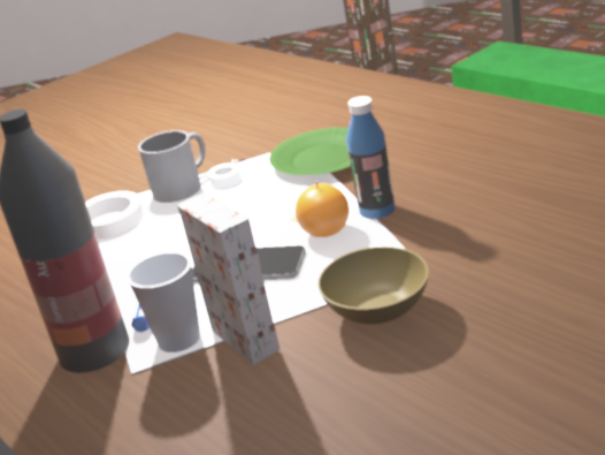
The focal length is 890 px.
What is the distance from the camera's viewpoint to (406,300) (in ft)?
3.22

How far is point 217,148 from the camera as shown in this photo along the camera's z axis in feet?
5.12

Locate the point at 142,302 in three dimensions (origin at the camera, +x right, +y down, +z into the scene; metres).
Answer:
(-0.182, 0.085, 1.013)

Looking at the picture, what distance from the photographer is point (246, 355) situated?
100.6cm

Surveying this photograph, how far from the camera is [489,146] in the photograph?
4.512 ft

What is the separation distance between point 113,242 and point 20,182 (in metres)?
0.39

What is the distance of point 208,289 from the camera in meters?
1.02

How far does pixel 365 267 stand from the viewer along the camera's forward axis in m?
1.09

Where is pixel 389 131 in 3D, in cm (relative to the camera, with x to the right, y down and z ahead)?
(14.6, -16.1, 149.1)

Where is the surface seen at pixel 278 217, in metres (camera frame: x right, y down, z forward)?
(-0.034, -0.015, 1.293)

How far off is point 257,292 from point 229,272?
0.04 m

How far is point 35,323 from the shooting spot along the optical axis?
45.87 inches

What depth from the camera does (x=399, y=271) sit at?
1.08m

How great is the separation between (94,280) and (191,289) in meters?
0.11

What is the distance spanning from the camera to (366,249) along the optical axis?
42.77 inches

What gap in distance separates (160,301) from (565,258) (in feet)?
1.59
